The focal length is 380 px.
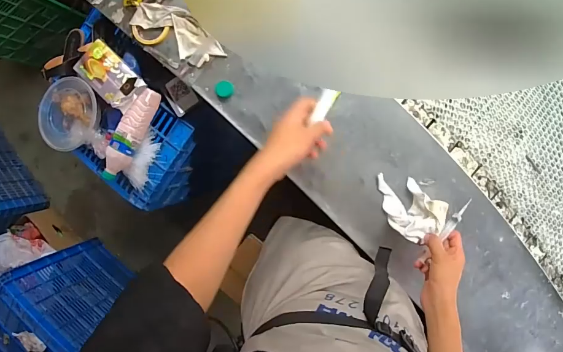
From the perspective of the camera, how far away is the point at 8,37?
120.4 cm

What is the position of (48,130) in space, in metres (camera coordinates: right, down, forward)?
(-0.561, -0.119, 0.787)

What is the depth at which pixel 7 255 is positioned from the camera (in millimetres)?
1293

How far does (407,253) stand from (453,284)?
0.218m

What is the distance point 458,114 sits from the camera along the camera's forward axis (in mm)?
670

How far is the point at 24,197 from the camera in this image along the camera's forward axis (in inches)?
60.00

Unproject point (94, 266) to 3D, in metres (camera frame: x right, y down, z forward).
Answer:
(-0.799, 0.384, 1.443)

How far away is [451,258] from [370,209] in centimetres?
18.5

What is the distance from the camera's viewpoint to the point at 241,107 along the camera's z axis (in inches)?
27.86

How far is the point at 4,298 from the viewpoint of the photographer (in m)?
0.940

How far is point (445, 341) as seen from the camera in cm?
47.9

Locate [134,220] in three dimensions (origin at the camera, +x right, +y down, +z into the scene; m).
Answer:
(-0.670, 0.198, 1.623)

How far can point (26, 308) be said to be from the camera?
3.165 feet

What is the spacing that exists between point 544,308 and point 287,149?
2.145ft

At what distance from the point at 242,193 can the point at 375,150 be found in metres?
0.295

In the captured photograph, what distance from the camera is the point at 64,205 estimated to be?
1713mm
